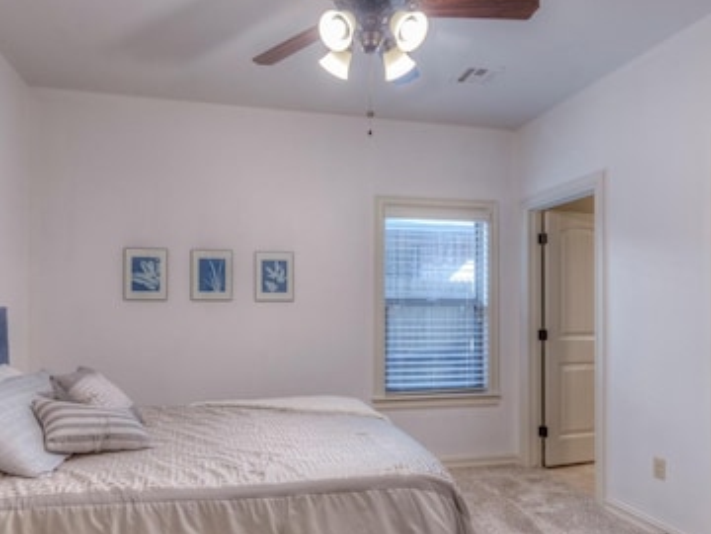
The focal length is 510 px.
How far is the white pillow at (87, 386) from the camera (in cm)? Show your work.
Opposite edges: (52, 384), (131, 399)
Real size ≈ 38.0 cm
Size in pixels = √((131 - 52)² + (399 - 384)²) = 80 px
Depth = focal length × real size / size in pixels = 510 × 38.0 / 80 = 242.2 cm
